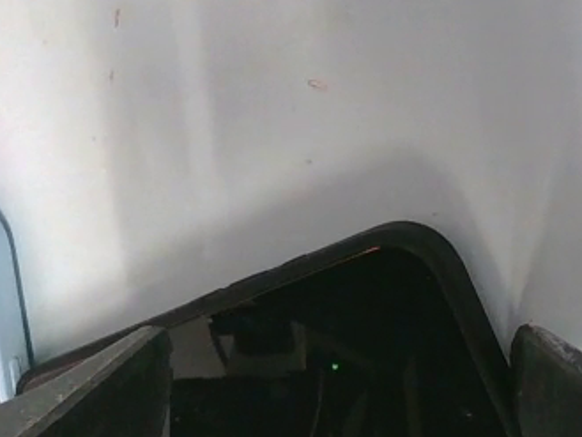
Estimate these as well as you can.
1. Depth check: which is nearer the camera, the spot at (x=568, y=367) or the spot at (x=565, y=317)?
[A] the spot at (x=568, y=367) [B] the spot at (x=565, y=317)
A
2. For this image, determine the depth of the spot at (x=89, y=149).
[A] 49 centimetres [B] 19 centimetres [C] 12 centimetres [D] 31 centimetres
B
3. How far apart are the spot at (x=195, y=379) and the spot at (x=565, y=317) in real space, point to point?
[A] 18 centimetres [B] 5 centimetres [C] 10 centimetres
C
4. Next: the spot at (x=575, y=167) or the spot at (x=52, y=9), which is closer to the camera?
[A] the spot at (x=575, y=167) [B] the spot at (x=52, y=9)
A
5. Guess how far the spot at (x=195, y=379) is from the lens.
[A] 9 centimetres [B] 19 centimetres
B
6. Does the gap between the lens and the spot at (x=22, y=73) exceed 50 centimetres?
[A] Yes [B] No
B
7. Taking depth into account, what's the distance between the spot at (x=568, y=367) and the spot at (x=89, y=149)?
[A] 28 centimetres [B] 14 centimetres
B
